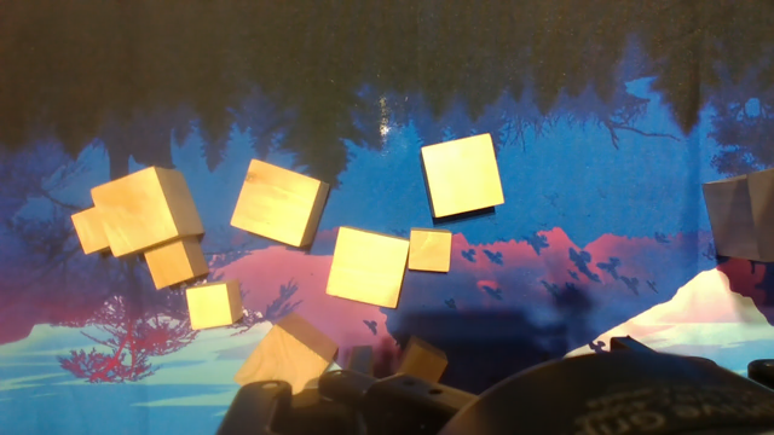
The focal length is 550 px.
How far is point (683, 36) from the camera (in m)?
0.42
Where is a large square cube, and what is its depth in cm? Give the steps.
Pixel: (369, 253)
Opposite edges: (333, 260), (403, 274)
Apparent size = √((403 − 333)² + (274 − 260)²) = 71 px
True size ≈ 5.0 cm
Depth = focal length × true size / apparent size = 550 × 5.0 / 71 = 38.7 cm
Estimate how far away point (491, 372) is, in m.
0.43
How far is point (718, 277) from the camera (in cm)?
42.5
